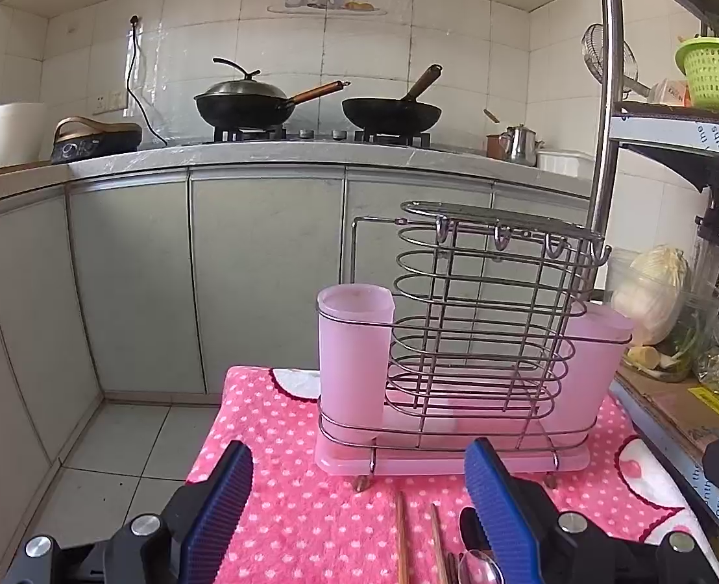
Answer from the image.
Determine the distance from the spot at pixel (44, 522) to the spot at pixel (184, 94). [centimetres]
149.5cm
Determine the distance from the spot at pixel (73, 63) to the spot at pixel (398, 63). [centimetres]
137.2cm
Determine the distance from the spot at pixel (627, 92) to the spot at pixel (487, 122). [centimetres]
101.5cm
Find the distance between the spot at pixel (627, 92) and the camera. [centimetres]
53.5cm
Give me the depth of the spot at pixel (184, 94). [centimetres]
132.5cm
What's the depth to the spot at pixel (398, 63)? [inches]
54.7in
